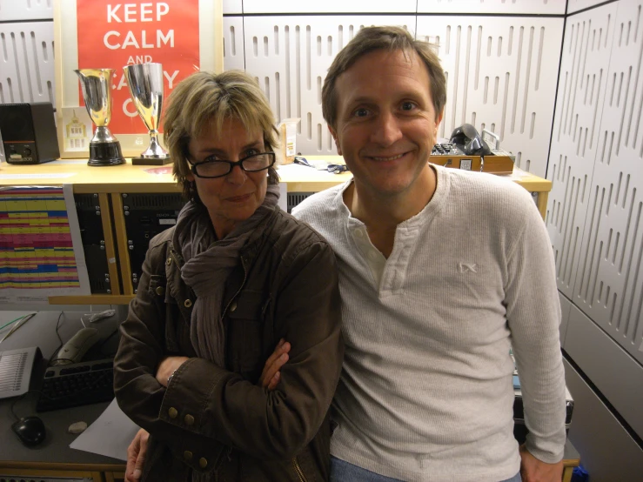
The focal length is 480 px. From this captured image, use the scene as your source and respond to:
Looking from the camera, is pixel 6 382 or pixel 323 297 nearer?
pixel 323 297

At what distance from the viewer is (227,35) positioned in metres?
1.76

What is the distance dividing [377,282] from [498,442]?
0.45m

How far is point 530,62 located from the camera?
174 centimetres

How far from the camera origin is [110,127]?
1.68 meters

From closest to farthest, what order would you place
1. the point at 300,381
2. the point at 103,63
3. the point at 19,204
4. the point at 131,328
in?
1. the point at 300,381
2. the point at 131,328
3. the point at 19,204
4. the point at 103,63

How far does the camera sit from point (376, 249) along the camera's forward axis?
3.53ft

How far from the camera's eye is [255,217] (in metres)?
1.00

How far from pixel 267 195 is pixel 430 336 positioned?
0.47m

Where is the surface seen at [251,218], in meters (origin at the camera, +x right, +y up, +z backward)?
(-0.14, 0.05, -1.00)

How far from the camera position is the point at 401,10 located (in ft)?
5.58

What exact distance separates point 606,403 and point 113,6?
6.93ft

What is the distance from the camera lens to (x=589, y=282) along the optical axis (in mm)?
1672

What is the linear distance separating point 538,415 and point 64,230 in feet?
4.27

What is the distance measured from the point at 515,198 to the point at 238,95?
61 centimetres

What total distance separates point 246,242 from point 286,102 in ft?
3.20

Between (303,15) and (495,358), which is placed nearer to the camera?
(495,358)

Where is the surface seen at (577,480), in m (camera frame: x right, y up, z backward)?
(0.93, -0.87, -1.76)

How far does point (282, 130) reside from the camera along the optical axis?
61.9 inches

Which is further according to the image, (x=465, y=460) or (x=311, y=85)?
(x=311, y=85)

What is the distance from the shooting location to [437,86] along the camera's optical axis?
41.8 inches

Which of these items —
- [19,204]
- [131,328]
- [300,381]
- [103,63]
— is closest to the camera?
[300,381]

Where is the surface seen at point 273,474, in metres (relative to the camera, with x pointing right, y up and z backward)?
(-0.10, -0.48, -0.98)
